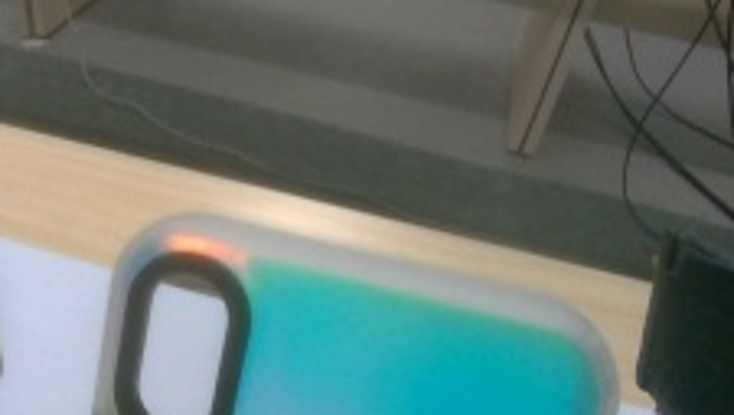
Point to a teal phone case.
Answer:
(376, 400)

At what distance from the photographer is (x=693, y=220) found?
159.6 cm

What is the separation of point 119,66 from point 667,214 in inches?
49.16

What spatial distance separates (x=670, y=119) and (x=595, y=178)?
1.275 ft

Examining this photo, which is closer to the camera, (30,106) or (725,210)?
(30,106)

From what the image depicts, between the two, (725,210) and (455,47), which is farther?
(455,47)

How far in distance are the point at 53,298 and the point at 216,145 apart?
1226 mm

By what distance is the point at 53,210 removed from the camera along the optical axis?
12.65 inches

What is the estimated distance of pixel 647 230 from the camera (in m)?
1.54

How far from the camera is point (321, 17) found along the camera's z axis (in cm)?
202.9

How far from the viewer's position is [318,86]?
1.72 meters

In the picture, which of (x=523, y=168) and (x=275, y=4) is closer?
(x=523, y=168)

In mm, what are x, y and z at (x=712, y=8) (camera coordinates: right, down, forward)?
(614, -360, 1391)

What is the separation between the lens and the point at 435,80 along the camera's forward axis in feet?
6.15

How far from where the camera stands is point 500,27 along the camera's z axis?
2212 millimetres

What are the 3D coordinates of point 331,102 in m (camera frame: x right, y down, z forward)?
(-0.090, -0.246, 1.681)

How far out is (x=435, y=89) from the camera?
1.83 meters

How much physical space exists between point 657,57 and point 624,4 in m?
0.56
